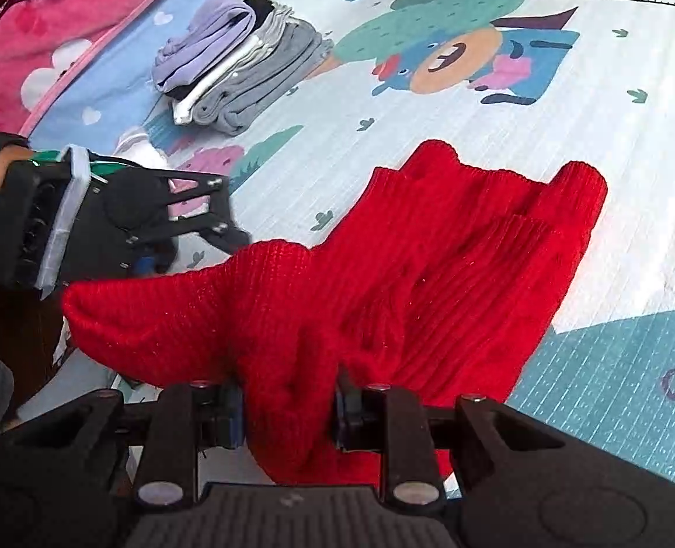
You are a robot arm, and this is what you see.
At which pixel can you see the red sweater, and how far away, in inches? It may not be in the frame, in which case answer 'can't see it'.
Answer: (411, 291), 9.6 inches
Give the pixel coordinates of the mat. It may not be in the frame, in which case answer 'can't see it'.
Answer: (587, 104)
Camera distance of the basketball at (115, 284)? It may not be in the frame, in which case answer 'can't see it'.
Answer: can't see it
